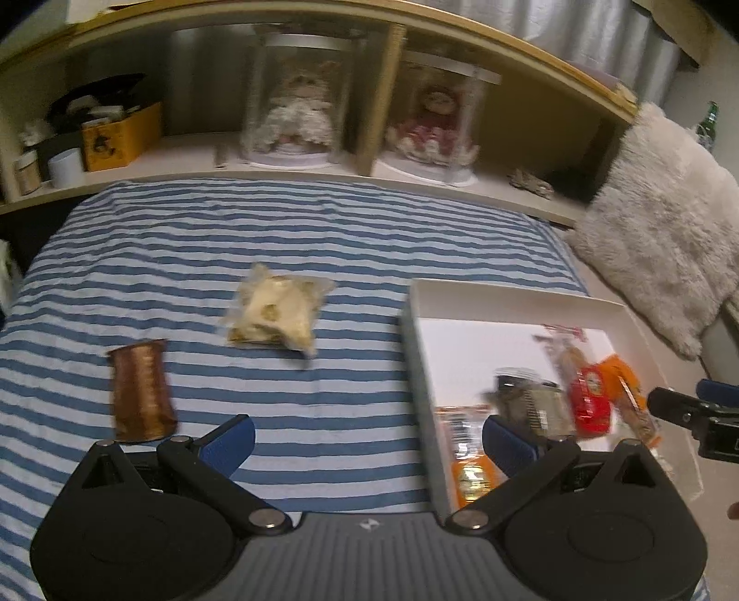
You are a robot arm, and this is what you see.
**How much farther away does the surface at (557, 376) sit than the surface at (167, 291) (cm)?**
4.7

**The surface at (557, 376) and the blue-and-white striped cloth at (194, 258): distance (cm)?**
40.8

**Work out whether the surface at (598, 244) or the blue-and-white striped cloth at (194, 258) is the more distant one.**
surface at (598, 244)

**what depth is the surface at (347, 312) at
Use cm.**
32.8

